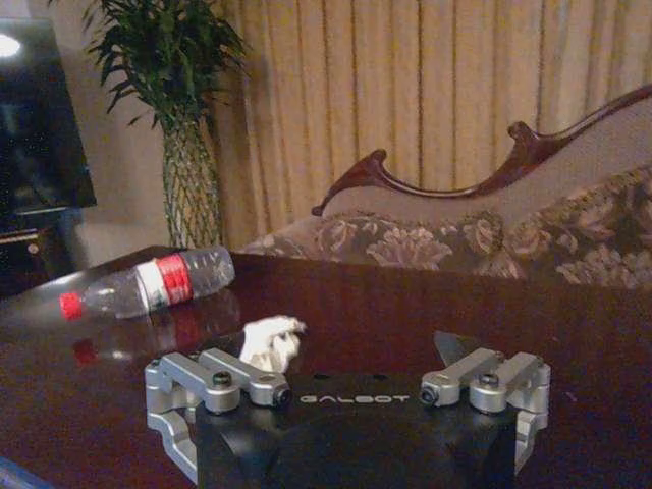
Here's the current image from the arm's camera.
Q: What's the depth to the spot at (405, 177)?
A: Close to 2.25m.
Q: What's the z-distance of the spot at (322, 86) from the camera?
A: That's 2.31m.
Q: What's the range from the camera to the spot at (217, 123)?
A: It's roughly 2.68m from the lens.
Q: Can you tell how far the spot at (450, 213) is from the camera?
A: Approximately 1.62m.
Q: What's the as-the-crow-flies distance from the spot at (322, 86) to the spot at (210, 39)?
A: About 0.71m, straight-line.
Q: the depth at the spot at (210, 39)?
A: Roughly 1.83m from the viewpoint.
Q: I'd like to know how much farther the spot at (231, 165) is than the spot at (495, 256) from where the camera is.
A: 1.34m more distance.
